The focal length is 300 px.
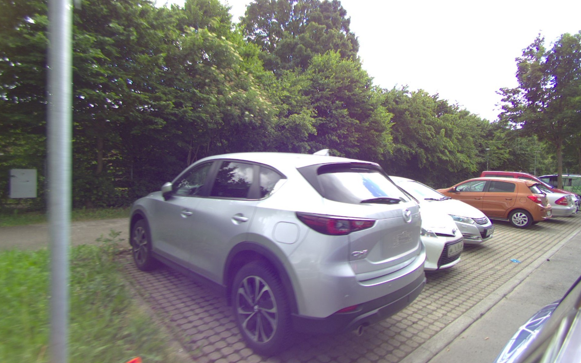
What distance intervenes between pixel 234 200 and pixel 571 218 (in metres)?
14.2

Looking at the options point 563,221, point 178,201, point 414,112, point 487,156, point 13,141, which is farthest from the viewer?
point 487,156

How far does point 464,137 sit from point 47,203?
29.5 meters

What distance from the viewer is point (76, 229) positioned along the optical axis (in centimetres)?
657

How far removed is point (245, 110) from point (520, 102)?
16.7 meters

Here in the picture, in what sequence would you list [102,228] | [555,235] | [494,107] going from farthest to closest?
1. [494,107]
2. [555,235]
3. [102,228]

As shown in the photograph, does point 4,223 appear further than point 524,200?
No

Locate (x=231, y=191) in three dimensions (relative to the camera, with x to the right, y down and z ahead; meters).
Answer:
(-0.65, 0.11, 3.32)

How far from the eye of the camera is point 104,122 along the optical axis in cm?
930

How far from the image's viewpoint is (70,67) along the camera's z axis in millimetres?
1483

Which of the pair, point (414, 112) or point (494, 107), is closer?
point (494, 107)

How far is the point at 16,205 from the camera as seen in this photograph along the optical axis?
31.2 feet

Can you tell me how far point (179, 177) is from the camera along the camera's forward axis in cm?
398

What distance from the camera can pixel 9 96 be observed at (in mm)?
7647

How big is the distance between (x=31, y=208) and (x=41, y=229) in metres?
4.75

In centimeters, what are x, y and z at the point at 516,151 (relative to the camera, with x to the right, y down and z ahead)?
(2307, -292, 3127)

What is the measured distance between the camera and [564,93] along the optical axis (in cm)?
1535

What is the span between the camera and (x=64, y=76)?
146cm

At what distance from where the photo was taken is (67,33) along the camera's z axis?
5.02 ft

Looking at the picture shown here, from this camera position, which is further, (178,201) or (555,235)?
(555,235)

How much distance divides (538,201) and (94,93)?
12.5 metres

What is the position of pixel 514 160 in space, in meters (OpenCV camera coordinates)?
(23.54, -2.17, 32.23)

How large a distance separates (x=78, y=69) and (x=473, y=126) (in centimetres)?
3370
